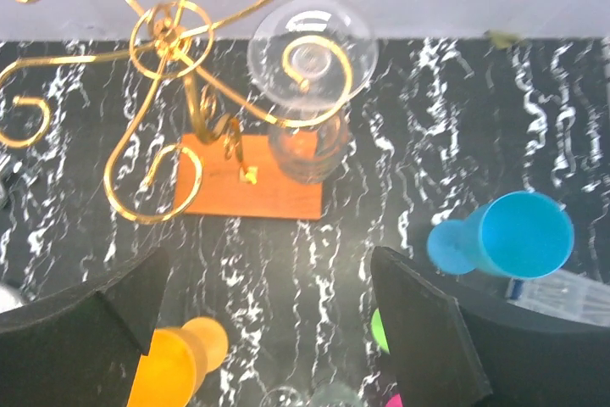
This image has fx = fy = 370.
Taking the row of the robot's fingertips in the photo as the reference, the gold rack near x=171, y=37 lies above it.
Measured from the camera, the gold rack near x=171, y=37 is 23.4 cm away.
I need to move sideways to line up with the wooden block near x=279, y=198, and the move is 1.9 cm right.
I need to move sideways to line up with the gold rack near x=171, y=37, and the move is 5.5 cm left.
